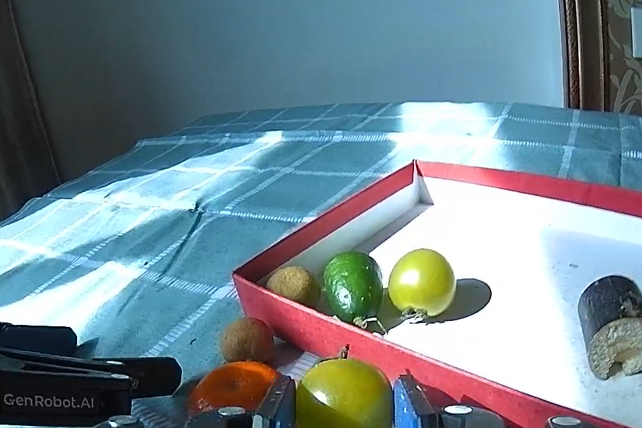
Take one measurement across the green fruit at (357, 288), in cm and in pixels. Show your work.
Real size: about 3.2 cm
Opposite edges: (321, 287), (383, 290)
Apparent size = sqrt((383 - 321)^2 + (290 - 287)^2) = 62 px
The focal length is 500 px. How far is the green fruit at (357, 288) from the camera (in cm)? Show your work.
Distance = focal length * real size / apparent size = 500 * 3.2 / 62 = 25.8 cm
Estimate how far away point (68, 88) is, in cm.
103.5
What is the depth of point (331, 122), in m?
0.665
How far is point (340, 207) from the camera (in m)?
0.318
